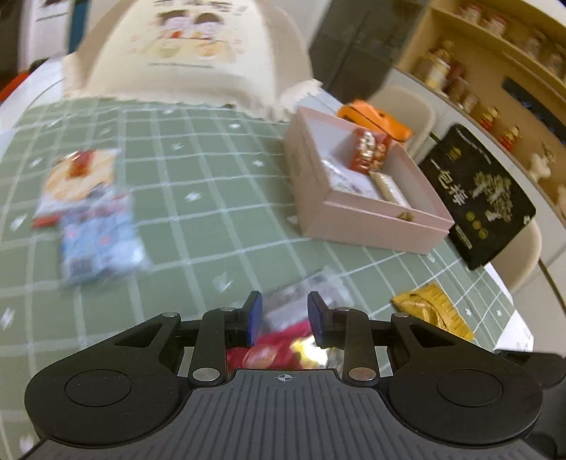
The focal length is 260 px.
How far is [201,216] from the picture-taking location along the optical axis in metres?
0.243

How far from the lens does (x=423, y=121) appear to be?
1018 millimetres

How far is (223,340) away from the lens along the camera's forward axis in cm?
7.6

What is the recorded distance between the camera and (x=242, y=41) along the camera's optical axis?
15.02 inches

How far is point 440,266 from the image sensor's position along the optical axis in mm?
332

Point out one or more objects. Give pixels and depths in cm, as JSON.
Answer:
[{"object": "black printed bag", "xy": [484, 198], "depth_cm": 34.9}, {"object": "red snack packet", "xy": [367, 154], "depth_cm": 40.0}, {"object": "open pink cardboard box", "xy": [353, 226], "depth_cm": 26.9}, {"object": "green grid-patterned counter", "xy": [212, 226], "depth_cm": 24.0}, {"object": "crinkled yellow pouch", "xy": [433, 315], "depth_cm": 23.8}]

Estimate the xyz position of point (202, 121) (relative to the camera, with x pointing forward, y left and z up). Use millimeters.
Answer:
(356, 120, 167)

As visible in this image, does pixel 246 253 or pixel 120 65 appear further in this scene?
pixel 120 65

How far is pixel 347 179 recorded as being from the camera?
380mm

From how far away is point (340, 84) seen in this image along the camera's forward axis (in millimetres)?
1510

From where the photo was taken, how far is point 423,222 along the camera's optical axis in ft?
0.921

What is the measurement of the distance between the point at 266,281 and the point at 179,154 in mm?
188

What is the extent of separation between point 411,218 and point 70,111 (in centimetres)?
50.3

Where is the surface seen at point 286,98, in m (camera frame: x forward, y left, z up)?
(0.469, -0.006, 0.263)

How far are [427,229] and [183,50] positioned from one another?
46.9 cm

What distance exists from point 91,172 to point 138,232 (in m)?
0.085

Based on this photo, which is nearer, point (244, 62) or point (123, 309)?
point (123, 309)

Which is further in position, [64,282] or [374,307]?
[374,307]
